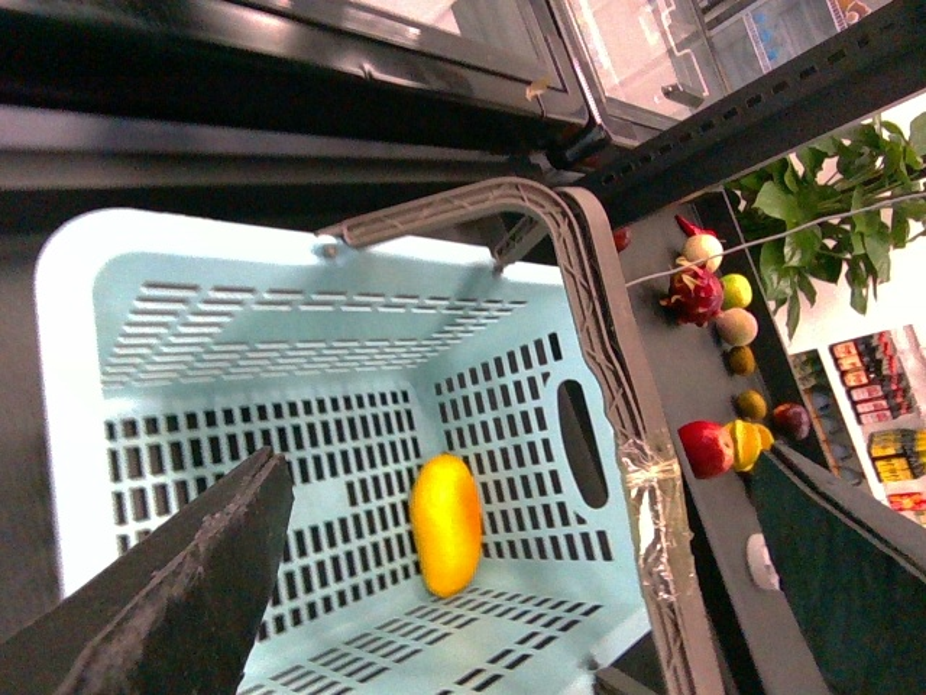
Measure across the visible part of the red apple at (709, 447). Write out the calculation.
True size ≈ 8.7 cm
Opposite edges: (699, 422), (719, 473)
Size in the image = √((719 - 699)² + (473 - 422)²) = 55 px
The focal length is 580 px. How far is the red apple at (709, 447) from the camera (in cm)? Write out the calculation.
Depth = focal length × true size / size in the image = 580 × 8.7 / 55 = 91.7 cm
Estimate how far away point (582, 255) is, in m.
0.259
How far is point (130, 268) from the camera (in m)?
0.245
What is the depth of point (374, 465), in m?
0.515
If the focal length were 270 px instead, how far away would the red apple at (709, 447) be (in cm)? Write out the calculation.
Depth = focal length × true size / size in the image = 270 × 8.7 / 55 = 42.7 cm
